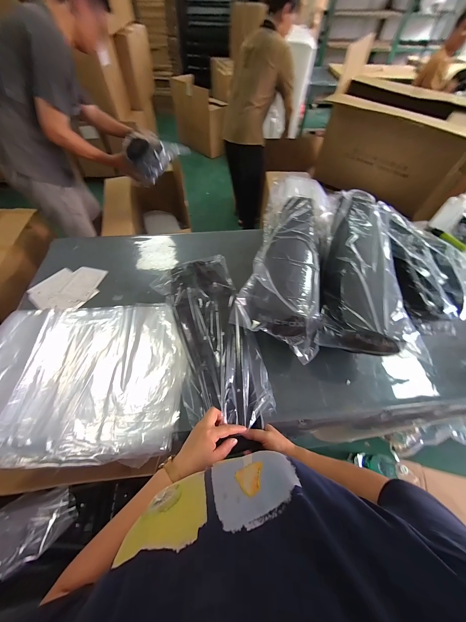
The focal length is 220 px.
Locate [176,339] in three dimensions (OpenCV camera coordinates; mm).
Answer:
(-178, 89, 684)

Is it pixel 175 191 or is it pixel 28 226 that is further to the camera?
pixel 175 191

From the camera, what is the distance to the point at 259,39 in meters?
1.12

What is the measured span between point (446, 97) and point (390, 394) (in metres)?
1.58

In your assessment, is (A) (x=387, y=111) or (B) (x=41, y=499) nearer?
(B) (x=41, y=499)

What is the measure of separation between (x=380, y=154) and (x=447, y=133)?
12.84 inches

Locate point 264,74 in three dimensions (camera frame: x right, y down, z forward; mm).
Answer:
(178, -1332, 1232)

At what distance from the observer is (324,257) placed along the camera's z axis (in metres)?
0.74

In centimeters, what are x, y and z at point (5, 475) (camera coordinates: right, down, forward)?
(-75.9, 54.8, 72.7)

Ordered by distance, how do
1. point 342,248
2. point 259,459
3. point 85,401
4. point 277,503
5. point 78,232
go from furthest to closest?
point 78,232, point 342,248, point 85,401, point 259,459, point 277,503

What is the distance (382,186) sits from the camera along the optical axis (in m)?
1.51

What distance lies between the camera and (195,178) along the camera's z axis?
249.9 cm

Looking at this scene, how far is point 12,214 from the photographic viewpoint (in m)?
1.32

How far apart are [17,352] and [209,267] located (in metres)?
0.63

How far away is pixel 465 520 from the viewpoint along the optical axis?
0.99 meters

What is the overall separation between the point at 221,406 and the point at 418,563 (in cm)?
35.7

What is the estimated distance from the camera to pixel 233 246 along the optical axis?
955 millimetres

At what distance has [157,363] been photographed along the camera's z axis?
2.103 ft

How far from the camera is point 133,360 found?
2.114 ft

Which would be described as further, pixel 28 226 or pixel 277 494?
pixel 28 226

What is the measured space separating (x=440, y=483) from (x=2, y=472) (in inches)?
72.20

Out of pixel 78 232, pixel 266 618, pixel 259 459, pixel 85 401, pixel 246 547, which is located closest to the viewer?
pixel 266 618

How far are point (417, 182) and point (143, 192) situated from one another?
1775mm
